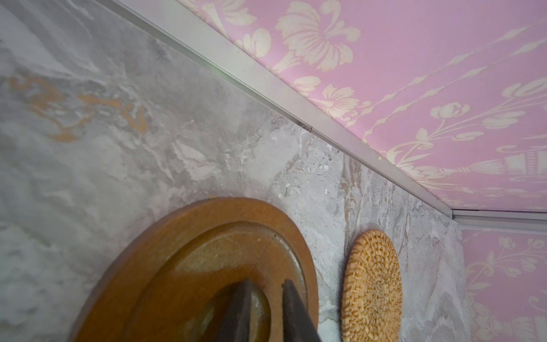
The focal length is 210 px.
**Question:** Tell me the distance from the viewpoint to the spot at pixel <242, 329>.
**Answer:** I'd say 6.9 centimetres.

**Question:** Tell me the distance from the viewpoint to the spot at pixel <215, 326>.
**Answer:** I'd say 8.6 centimetres.

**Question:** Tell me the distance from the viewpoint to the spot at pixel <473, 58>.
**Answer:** I'd say 12.4 centimetres.

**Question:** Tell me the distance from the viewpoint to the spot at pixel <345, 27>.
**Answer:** I'd say 11.6 centimetres.

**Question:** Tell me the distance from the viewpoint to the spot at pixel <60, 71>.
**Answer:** I'd say 6.6 centimetres.

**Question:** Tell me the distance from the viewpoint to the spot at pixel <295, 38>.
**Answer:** I'd say 12.7 centimetres.

